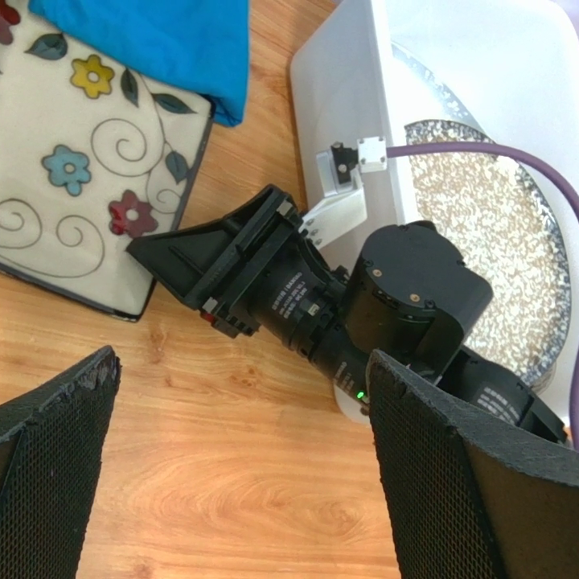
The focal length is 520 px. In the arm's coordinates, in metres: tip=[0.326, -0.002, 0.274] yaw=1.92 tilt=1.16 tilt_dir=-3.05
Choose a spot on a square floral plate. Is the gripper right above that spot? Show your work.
Square floral plate: at (55, 175)
Where the gripper would land: (53, 388)
Error right in the image ≈ -0.015 m
Error up in the image ≈ 0.152 m
Image right, in the arm's axes = (cos(yaw), sin(yaw)) = (cos(1.92), sin(1.92)) = (-0.342, 0.940)
Image up, in the arm's axes = (-sin(yaw), cos(yaw)) = (-0.940, -0.342)
Move = error right * image right + error up * image up = -0.015 * (-0.342, 0.940) + 0.152 * (-0.940, -0.342) = (-0.138, -0.066) m
New position = tip + move = (0.326, -0.002) + (-0.138, -0.066) = (0.188, -0.068) m
Distance to move = sqrt((-0.138)^2 + (-0.066)^2) = 0.153 m
Lined up (within 0.02 m)? 0.153 >= 0.02, so no
